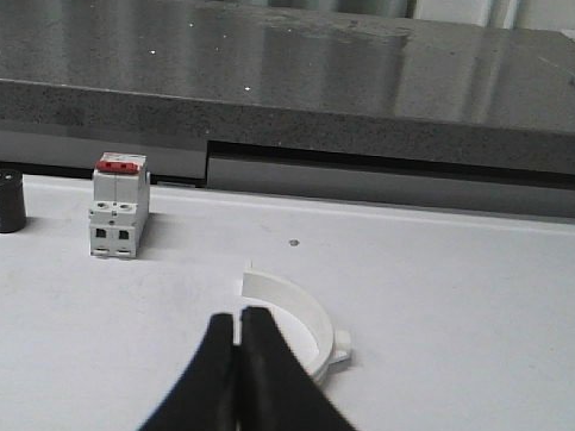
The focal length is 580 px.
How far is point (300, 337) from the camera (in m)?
0.40
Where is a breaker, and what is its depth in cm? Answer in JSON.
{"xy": [119, 210], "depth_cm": 45.2}
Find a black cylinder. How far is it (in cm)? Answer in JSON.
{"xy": [2, 185], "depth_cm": 46.4}
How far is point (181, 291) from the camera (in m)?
0.44
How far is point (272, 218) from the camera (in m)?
0.55
